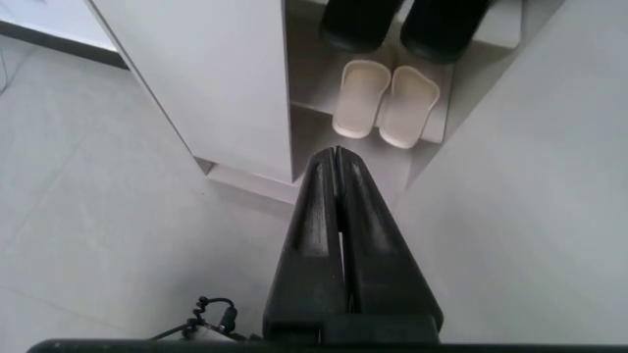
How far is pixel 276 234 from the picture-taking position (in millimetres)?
856

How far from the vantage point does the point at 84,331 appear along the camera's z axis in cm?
77.9

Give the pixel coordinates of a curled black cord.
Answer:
(209, 316)

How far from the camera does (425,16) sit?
38.7cm
